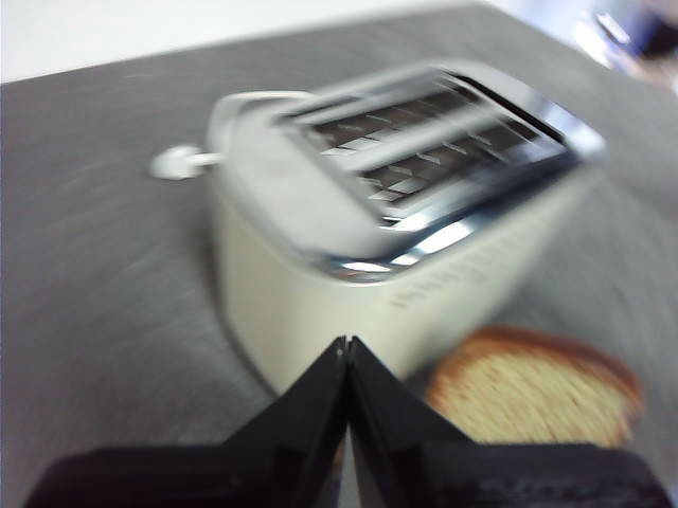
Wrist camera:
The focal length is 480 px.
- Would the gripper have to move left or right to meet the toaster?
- Right.
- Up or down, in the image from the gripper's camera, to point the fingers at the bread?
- Down.
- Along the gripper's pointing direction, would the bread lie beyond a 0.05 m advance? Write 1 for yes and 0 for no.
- 1
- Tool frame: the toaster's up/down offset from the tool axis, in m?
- 0.010 m up.
